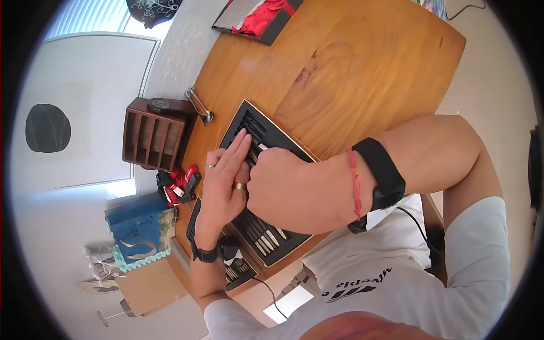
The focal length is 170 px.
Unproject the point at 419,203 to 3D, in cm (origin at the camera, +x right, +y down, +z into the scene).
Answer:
(37.0, 9.0, 33.7)

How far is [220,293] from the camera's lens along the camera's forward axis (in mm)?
319

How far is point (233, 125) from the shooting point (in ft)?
1.022

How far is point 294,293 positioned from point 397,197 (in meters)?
0.652

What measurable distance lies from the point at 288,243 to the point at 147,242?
55.3 centimetres

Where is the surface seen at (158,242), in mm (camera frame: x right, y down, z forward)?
(-505, 307, 557)

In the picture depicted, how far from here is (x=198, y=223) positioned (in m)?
0.288

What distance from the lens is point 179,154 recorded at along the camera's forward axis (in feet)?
1.532

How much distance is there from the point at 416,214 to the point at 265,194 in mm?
386

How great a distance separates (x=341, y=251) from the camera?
0.407m

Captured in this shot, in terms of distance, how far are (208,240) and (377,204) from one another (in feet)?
0.904

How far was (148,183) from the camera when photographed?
0.526 metres

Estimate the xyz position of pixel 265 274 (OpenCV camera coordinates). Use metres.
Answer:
(-0.028, 0.244, 0.350)

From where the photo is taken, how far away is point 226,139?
0.327m

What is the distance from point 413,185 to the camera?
120 millimetres

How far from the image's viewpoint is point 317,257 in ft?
1.531

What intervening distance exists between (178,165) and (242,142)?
317 mm
